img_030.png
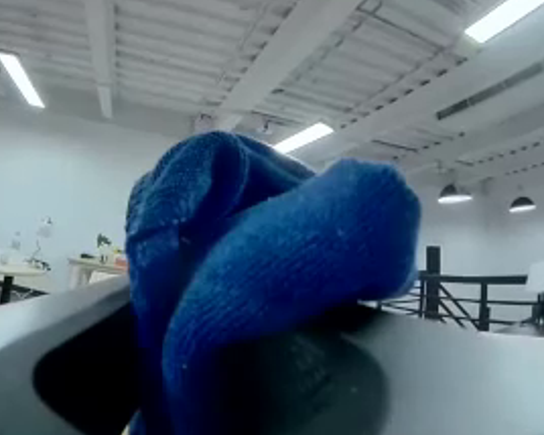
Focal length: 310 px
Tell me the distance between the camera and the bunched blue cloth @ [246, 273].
0.3 feet.
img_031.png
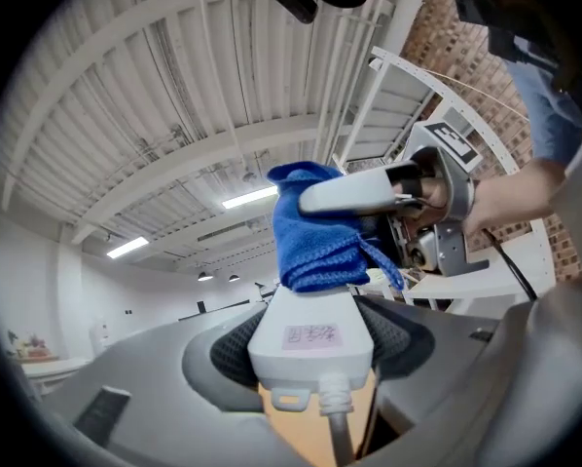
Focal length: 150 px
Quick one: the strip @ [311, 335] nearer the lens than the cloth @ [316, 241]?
Yes.
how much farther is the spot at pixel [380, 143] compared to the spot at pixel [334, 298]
3.3 feet.
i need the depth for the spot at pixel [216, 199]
8.7 feet.
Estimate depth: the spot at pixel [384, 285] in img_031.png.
3.7 feet.
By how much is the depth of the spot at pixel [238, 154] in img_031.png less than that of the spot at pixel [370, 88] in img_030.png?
4.9 feet.
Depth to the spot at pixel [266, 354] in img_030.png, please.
0.3 feet.
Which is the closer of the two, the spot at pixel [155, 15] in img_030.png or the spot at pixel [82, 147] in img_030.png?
The spot at pixel [155, 15] in img_030.png.
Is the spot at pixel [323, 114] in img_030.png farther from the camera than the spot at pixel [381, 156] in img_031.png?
Yes.
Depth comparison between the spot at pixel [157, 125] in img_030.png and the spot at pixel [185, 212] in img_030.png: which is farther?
The spot at pixel [157, 125] in img_030.png.
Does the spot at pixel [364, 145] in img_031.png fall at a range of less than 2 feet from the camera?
No.
